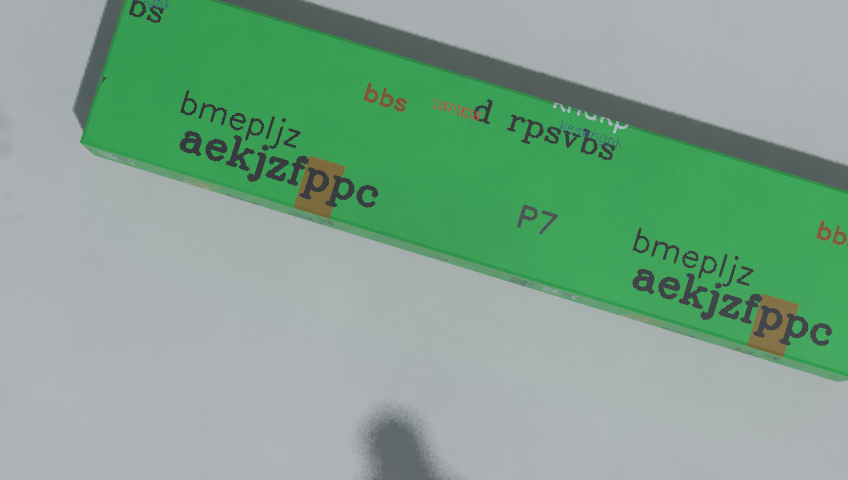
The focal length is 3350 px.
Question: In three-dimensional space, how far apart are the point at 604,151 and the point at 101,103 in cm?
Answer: 13.0 centimetres

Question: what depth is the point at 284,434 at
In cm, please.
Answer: About 89.9 centimetres.

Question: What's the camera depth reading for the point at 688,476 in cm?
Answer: Estimated at 89.8 centimetres.

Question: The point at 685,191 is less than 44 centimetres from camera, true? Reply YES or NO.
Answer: NO

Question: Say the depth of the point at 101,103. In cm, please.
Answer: It's roughly 86.5 centimetres from the lens.

